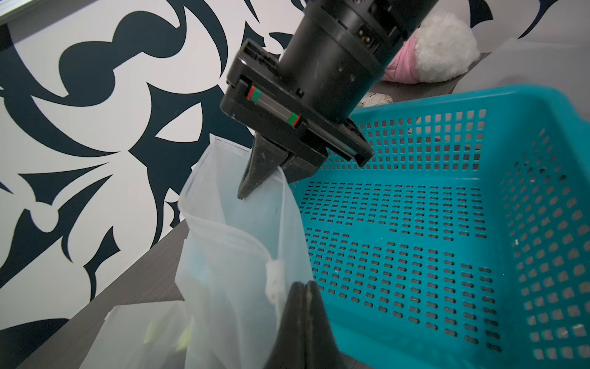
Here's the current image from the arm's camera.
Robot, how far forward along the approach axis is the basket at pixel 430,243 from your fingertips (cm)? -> 12.4 cm
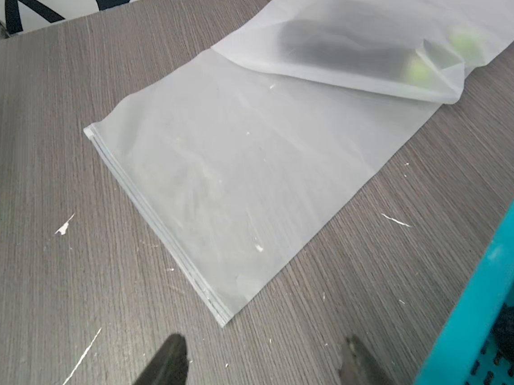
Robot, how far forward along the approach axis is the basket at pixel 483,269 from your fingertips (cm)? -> 3.7 cm
